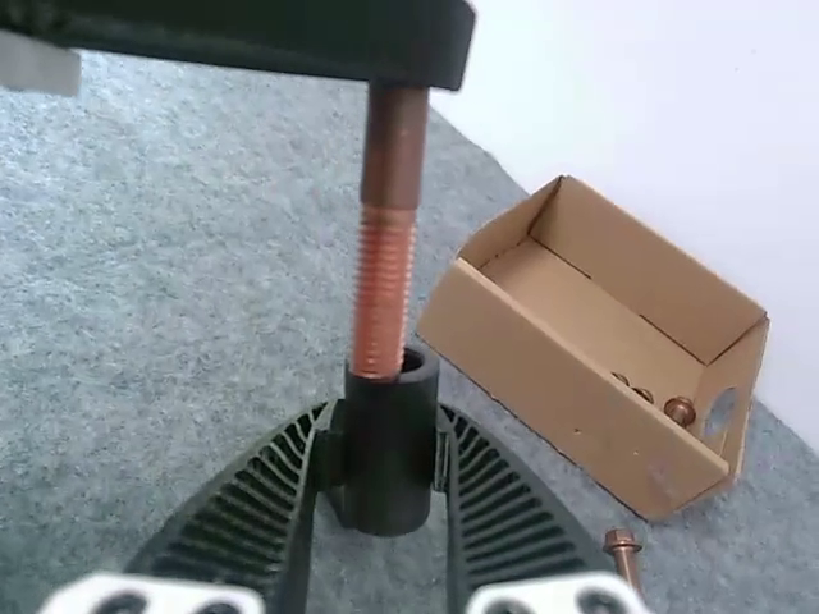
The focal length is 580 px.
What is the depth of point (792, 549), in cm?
37.7
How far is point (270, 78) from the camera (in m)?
0.522
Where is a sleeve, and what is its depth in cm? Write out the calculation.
Position in the image: (384, 448)
Endpoints: (317, 438), (435, 444)
Span in the image = √((435 - 317)² + (444 - 438)²) = 118 px
True span ≈ 2.5 cm
Distance from the camera = focal length × true span / span in the image = 580 × 2.5 / 118 = 12.3 cm
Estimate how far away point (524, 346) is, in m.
0.339
